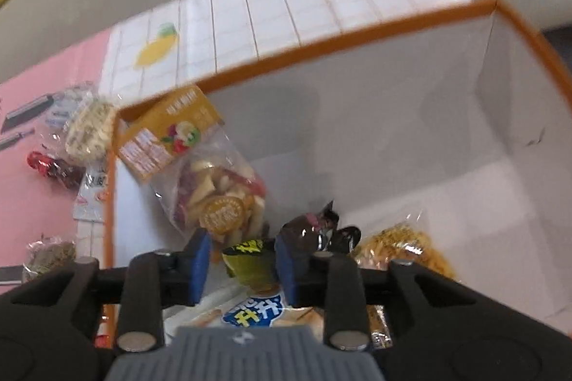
Estimate depth: the orange-rimmed white cardboard box. Use metres.

0.277

how long is the orange header card actually, not in the image
Use metres.

0.068

Do you know how wide the orange header card is in metres?

0.036

